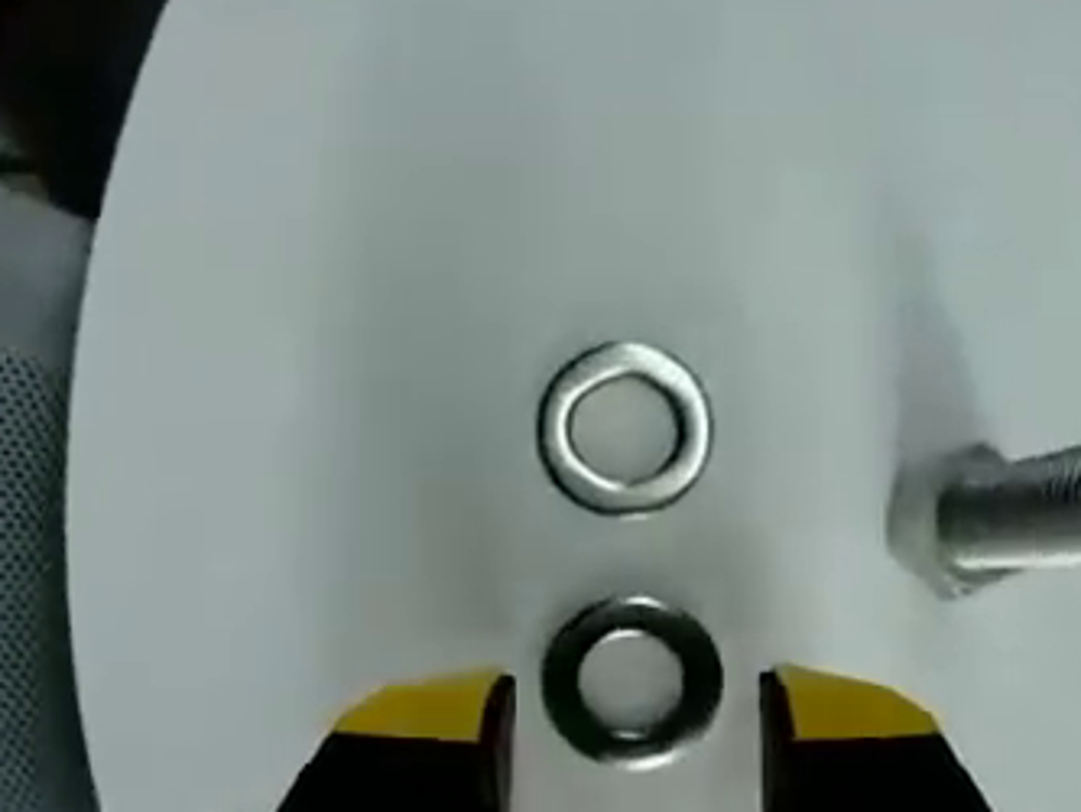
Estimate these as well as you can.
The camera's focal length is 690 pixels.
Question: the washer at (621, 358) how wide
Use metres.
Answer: Probably around 0.035 metres.

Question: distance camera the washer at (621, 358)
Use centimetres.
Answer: Close to 14.5 centimetres.

